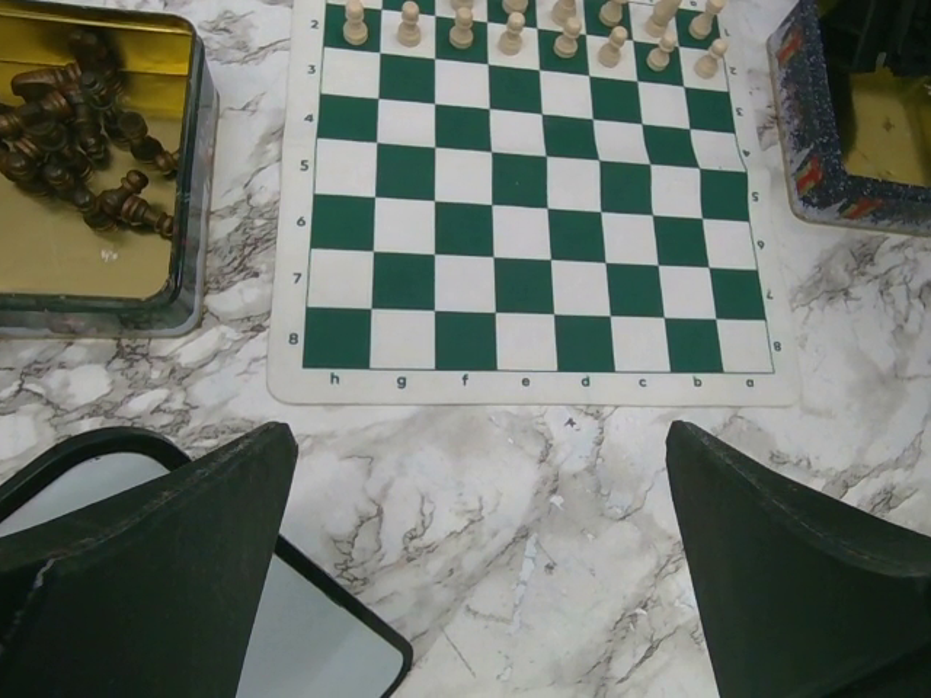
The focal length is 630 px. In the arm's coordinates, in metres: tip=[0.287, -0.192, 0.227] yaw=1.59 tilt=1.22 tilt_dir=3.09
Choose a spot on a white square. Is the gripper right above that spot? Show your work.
White square: at (402, 327)
Spot straight below the gripper: (421, 519)
Offset right in the image ≈ -0.016 m
Offset up in the image ≈ 0.109 m
Image right, in the arm's axes = (cos(yaw), sin(yaw)) = (cos(1.59), sin(1.59)) = (-0.019, 1.000)
Image up, in the arm's axes = (-sin(yaw), cos(yaw)) = (-1.000, -0.019)
Move = offset right × image right + offset up × image up = -0.016 × (-0.019, 1.000) + 0.109 × (-1.000, -0.019) = (-0.109, -0.018) m
Goal = tip + move = (0.287, -0.192) + (-0.109, -0.018) = (0.178, -0.210) m
Length of the move = √((-0.109)² + (-0.018)²) = 0.110 m
Lined up (within 0.02 m)? 0.110 ≥ 0.02, so no
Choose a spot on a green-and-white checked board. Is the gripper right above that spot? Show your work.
Green-and-white checked board: at (527, 262)
Spot straight below the gripper: (421, 519)
Offset right in the image ≈ 0.060 m
Offset up in the image ≈ 0.159 m
Image right, in the arm's axes = (cos(yaw), sin(yaw)) = (cos(1.59), sin(1.59)) = (-0.019, 1.000)
Image up, in the arm's axes = (-sin(yaw), cos(yaw)) = (-1.000, -0.019)
Move = offset right × image right + offset up × image up = 0.060 × (-0.019, 1.000) + 0.159 × (-1.000, -0.019) = (-0.160, 0.057) m
Goal = tip + move = (0.287, -0.192) + (-0.160, 0.057) = (0.127, -0.135) m
Length of the move = √((-0.160)² + 0.057²) = 0.170 m
Lined up (within 0.02 m)? 0.170 ≥ 0.02, so no
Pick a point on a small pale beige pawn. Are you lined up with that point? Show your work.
Small pale beige pawn: at (608, 54)
Spot straight below the gripper: (421, 519)
Offset right in the image ≈ 0.120 m
Offset up in the image ≈ 0.326 m
Image right, in the arm's axes = (cos(yaw), sin(yaw)) = (cos(1.59), sin(1.59)) = (-0.019, 1.000)
Image up, in the arm's axes = (-sin(yaw), cos(yaw)) = (-1.000, -0.019)
Move = offset right × image right + offset up × image up = 0.120 × (-0.019, 1.000) + 0.326 × (-1.000, -0.019) = (-0.328, 0.114) m
Goal = tip + move = (0.287, -0.192) + (-0.328, 0.114) = (-0.041, -0.078) m
Length of the move = √((-0.328)² + 0.114²) = 0.347 m
Lined up (within 0.02 m)? 0.347 ≥ 0.02, so no
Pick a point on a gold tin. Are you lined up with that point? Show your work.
Gold tin: at (0, 265)
Spot straight below the gripper: (421, 519)
Offset right in the image ≈ -0.231 m
Offset up in the image ≈ 0.128 m
Image right, in the arm's axes = (cos(yaw), sin(yaw)) = (cos(1.59), sin(1.59)) = (-0.019, 1.000)
Image up, in the arm's axes = (-sin(yaw), cos(yaw)) = (-1.000, -0.019)
Move = offset right × image right + offset up × image up = -0.231 × (-0.019, 1.000) + 0.128 × (-1.000, -0.019) = (-0.124, -0.233) m
Goal = tip + move = (0.287, -0.192) + (-0.124, -0.233) = (0.163, -0.425) m
Length of the move = √((-0.124)² + (-0.233)²) = 0.264 m
Lined up (within 0.02 m)? 0.264 ≥ 0.02, so no
